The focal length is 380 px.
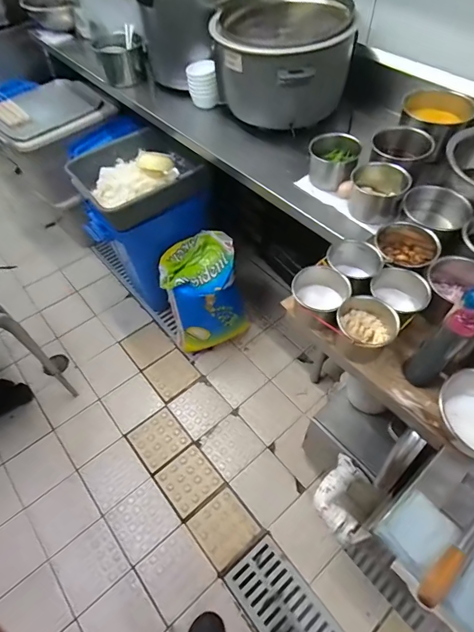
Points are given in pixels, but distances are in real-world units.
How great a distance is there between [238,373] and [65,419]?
74.7 centimetres

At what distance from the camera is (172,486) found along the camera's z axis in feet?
4.667

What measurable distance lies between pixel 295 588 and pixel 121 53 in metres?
1.890

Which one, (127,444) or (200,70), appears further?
(127,444)

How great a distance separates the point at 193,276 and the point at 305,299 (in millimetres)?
741

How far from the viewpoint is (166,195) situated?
1.357m

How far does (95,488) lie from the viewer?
1423 millimetres

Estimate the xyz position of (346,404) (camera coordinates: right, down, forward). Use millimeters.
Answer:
(342, 274, 1192)

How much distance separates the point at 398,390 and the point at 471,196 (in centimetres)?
54.2

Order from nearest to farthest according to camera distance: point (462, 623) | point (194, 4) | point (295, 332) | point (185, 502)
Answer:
point (462, 623), point (194, 4), point (185, 502), point (295, 332)

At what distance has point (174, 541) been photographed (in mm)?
1322

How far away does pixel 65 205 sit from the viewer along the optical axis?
2.026 meters

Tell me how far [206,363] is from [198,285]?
0.422 m

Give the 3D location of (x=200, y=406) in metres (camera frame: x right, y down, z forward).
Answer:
(-0.155, 0.381, 1.616)

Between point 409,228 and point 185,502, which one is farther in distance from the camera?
point 185,502

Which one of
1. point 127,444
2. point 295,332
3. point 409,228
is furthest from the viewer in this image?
point 295,332

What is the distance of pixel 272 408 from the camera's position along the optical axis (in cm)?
158.6

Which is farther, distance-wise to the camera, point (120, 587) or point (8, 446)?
point (8, 446)

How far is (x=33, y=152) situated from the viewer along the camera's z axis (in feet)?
5.968

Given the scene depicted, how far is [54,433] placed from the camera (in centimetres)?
154.2

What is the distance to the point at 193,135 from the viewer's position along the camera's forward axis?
1.295m

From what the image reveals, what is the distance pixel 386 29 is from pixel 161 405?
5.056 ft

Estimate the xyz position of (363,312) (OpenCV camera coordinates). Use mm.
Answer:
(265, -7, 805)
